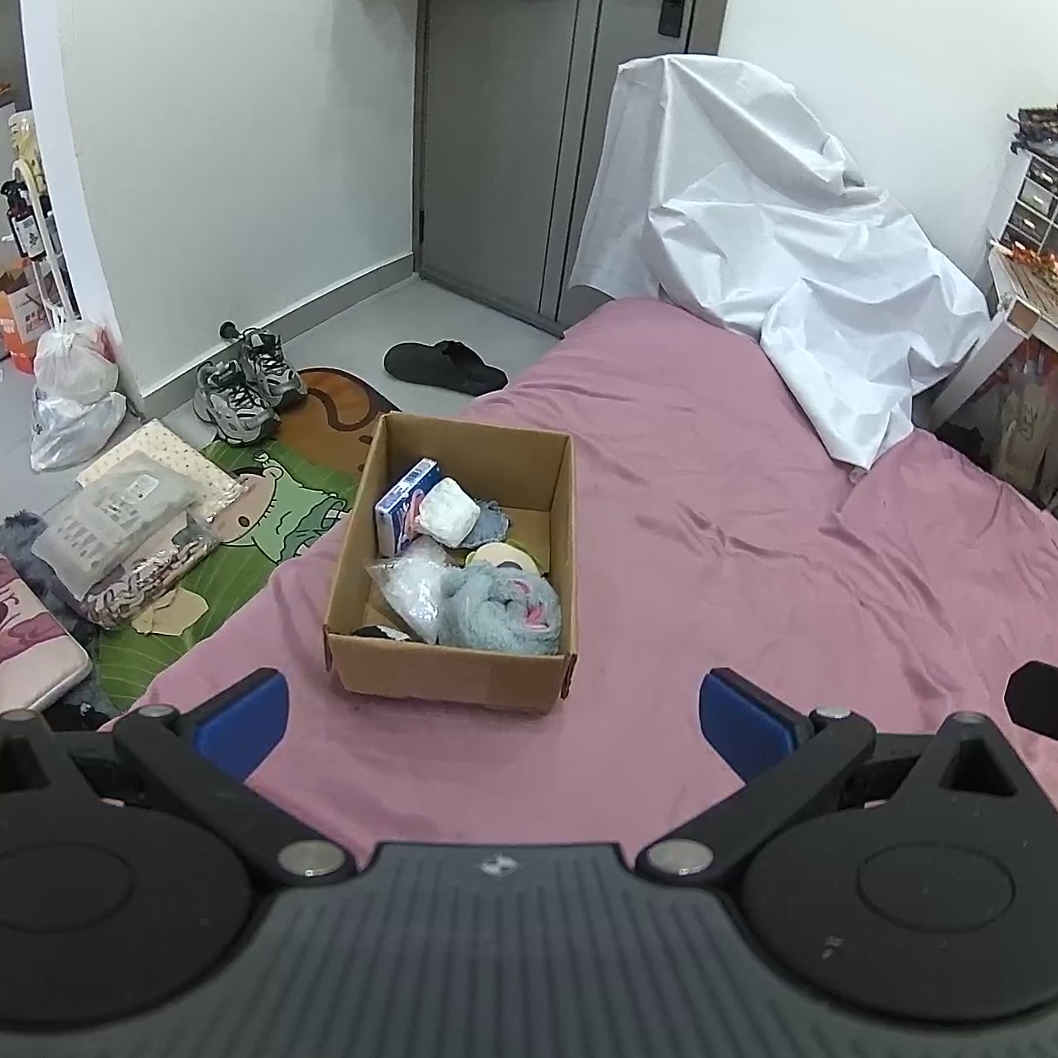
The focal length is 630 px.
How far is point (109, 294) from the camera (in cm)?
104.0
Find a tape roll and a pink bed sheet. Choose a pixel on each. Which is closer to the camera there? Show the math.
Tape roll: pixel (504, 558), depth ≈ 48.1 cm
Pink bed sheet: pixel (758, 552), depth ≈ 53.8 cm
Comparison: 48.1 < 53.8
Answer: tape roll
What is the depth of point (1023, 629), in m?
0.49
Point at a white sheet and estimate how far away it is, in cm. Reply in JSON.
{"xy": [775, 256], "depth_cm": 81.9}
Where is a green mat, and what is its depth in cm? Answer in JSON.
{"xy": [268, 509], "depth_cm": 113.0}
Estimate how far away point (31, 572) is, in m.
0.96
